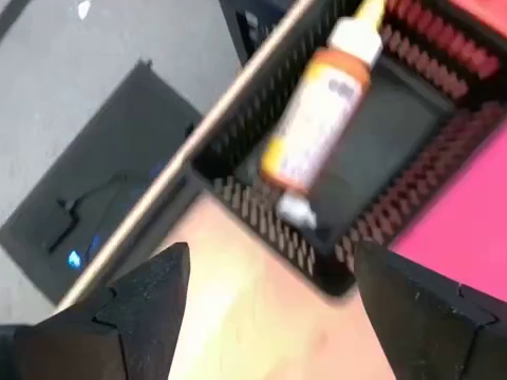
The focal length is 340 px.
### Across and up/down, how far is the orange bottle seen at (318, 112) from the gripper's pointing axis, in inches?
right 1.3 inches / up 1.3 inches

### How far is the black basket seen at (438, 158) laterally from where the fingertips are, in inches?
right 3.9 inches

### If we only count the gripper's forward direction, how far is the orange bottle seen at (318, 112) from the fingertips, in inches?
3.8 inches

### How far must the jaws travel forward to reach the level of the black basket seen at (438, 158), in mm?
83 millimeters

